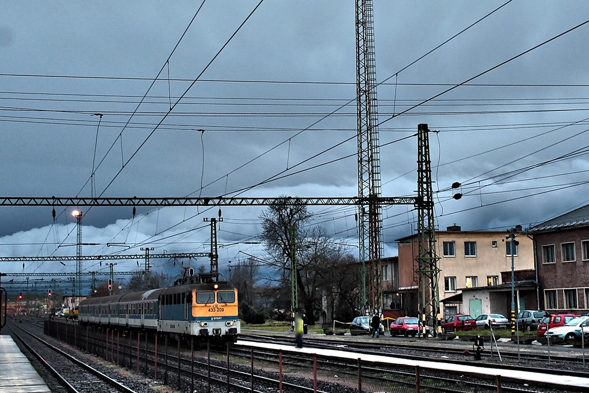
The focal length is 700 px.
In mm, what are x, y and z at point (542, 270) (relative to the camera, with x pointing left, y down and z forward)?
(-18420, 5464, 52156)

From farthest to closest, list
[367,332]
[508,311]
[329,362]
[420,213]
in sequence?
[508,311]
[367,332]
[420,213]
[329,362]

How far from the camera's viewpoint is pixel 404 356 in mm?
25688

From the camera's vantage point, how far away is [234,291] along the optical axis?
36.6 m

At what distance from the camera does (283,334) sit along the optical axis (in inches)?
2039

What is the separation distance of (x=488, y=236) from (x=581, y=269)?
2593 cm

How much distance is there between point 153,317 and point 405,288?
39.2 metres

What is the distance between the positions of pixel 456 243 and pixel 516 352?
44.9m

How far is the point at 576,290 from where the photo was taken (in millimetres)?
48844

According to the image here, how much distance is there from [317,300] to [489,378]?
61.7 metres

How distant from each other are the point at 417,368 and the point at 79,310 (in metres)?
67.6

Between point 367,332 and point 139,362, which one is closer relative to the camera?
point 139,362

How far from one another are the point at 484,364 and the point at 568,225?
3112 centimetres

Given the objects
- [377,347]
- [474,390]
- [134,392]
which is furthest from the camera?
[377,347]

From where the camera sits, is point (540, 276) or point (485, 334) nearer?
point (485, 334)

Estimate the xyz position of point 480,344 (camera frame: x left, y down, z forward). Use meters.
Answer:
(-7.05, 5.62, 26.62)

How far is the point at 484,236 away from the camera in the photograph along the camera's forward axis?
74.1 meters

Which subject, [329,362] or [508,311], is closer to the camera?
[329,362]

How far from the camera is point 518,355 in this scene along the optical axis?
2558 centimetres

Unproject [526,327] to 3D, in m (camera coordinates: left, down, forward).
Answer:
(-14.93, 8.46, 45.31)

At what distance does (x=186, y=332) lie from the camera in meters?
34.7

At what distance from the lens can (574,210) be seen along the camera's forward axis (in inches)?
2037

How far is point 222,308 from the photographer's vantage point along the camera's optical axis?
35.4 metres
